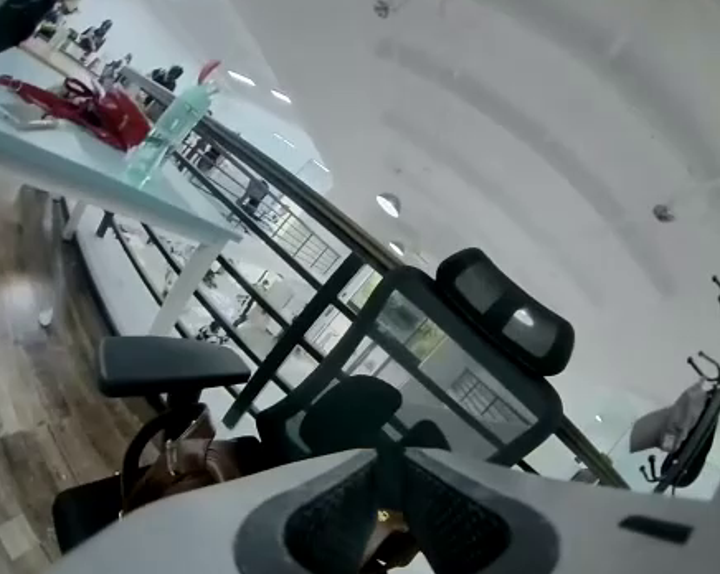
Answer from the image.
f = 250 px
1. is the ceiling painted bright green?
no, it's white
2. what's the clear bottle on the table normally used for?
holding drinks
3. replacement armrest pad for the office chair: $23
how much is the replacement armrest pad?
The replacement armrest pad costs $23.
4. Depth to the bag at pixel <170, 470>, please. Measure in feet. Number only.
0.6
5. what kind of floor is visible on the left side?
It's a brown wood-look plank floor.
